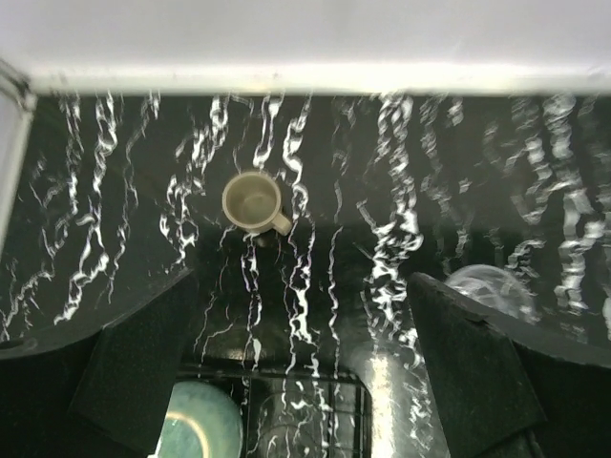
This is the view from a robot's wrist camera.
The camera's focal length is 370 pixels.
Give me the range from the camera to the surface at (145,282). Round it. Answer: ~0.46 meters
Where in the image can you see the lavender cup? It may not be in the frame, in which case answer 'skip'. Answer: skip
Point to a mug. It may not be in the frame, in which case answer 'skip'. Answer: (253,201)
